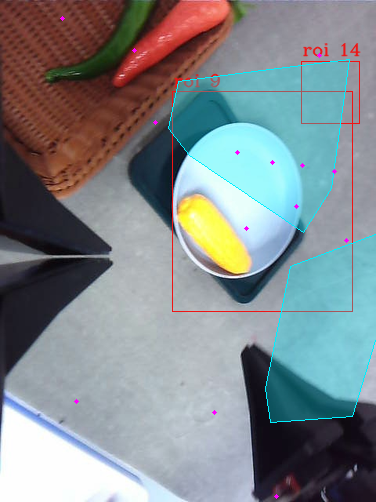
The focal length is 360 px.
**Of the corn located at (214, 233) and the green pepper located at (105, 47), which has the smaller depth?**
green pepper

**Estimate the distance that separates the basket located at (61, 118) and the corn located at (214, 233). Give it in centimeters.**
22.0

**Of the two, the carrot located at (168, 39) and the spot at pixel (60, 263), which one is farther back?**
carrot located at (168, 39)

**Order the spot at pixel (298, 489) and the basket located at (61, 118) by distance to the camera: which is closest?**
spot at pixel (298, 489)

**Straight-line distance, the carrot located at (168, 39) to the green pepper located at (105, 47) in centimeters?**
6.7

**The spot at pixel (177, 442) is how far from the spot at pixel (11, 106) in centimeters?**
49.1

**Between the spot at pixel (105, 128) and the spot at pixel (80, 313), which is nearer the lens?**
spot at pixel (105, 128)

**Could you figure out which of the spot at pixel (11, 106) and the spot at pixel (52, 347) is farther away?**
spot at pixel (52, 347)

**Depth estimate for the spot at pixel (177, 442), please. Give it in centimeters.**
53.7

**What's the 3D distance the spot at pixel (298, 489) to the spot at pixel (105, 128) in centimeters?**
33.6

